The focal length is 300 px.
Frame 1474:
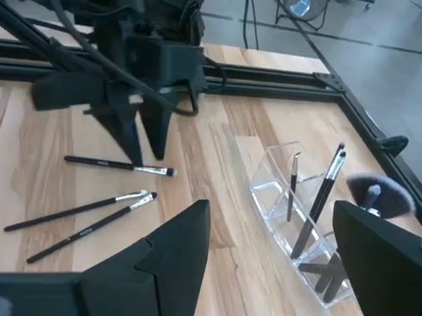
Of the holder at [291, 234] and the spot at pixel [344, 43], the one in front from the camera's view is the holder at [291, 234].
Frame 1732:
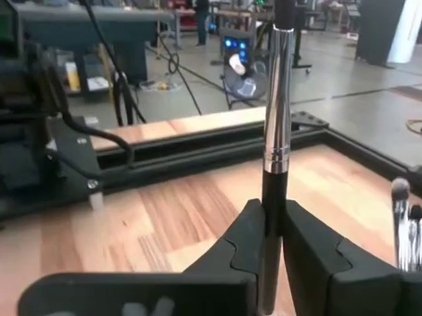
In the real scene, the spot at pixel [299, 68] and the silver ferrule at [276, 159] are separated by 458.2 cm, point to point.
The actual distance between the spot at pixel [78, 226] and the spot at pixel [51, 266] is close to 4.4 cm.
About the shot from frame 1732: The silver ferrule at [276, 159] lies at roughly 9.1 cm from the camera.
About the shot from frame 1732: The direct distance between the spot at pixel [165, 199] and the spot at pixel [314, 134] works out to 22.9 cm.
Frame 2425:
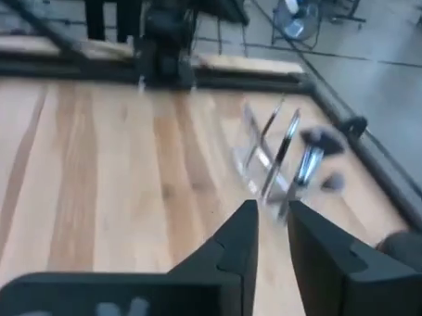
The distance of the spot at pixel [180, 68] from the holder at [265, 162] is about 28.9 cm.
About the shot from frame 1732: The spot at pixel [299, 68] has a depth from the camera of 429.1 cm.
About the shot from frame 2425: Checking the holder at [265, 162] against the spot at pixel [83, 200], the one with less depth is the spot at pixel [83, 200].
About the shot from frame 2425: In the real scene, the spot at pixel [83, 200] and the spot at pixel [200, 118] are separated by 26.7 cm, point to point.
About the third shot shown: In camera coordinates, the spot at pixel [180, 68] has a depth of 65.8 cm.
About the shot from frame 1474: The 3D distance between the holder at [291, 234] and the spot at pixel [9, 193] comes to 32.5 cm.
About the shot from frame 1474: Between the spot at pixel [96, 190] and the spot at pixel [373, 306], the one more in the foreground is the spot at pixel [373, 306].
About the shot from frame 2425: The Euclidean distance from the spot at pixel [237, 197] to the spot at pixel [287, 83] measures 40.7 cm.
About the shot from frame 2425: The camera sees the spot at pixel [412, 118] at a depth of 257.5 cm.
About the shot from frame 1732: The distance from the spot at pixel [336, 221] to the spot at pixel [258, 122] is 21.2 cm.
